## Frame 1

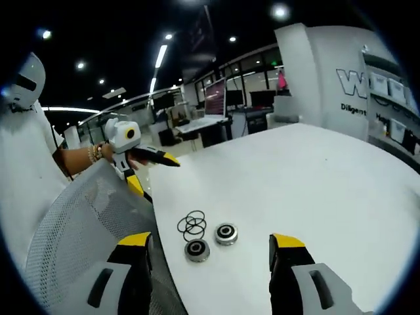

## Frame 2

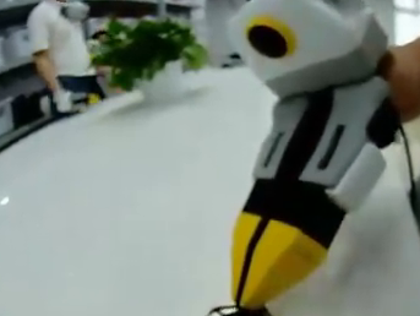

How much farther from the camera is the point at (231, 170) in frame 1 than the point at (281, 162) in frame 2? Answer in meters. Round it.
0.31 meters

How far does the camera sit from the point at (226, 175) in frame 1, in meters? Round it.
about 0.43 meters

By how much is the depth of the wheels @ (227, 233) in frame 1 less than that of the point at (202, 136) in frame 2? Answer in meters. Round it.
0.22 meters

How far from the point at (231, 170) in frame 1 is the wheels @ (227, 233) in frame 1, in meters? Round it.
about 0.26 meters

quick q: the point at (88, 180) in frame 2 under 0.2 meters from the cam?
no

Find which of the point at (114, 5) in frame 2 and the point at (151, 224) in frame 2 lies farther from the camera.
the point at (114, 5) in frame 2

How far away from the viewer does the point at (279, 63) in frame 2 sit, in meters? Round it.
about 0.13 meters

